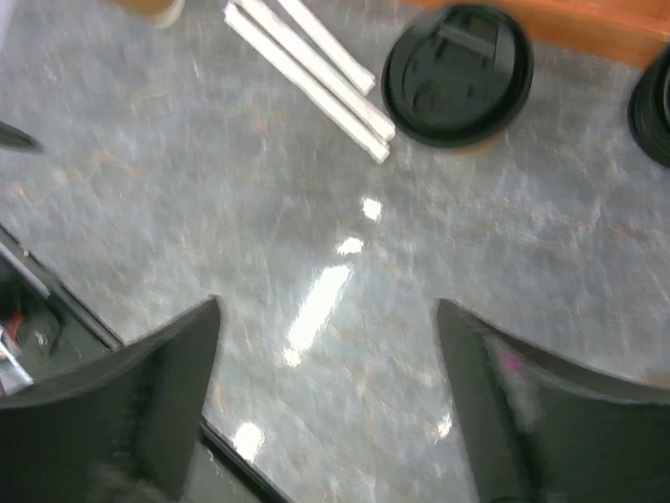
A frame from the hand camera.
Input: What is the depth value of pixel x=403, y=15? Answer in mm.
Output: That's 351 mm.
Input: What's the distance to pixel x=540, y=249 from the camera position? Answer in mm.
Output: Maybe 308 mm.
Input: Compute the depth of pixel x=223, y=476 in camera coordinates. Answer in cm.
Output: That's 42.3 cm.
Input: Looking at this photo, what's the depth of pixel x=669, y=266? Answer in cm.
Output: The depth is 27.6 cm.
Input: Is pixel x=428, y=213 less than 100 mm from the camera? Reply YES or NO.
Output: NO
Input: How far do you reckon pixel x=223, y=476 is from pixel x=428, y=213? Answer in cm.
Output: ~33.9 cm
